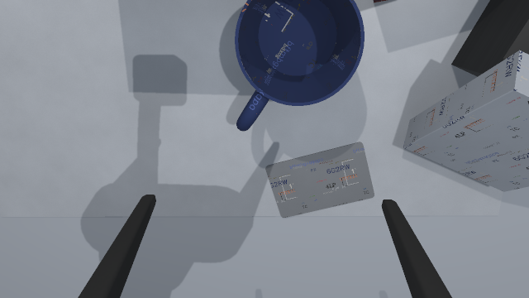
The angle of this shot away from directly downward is 21°.
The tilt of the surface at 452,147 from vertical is 40°.
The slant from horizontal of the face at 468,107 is 90°.
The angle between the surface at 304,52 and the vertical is 90°.
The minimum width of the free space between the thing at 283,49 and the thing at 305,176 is 0.057 m.
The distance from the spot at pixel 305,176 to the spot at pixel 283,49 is 0.110 m.
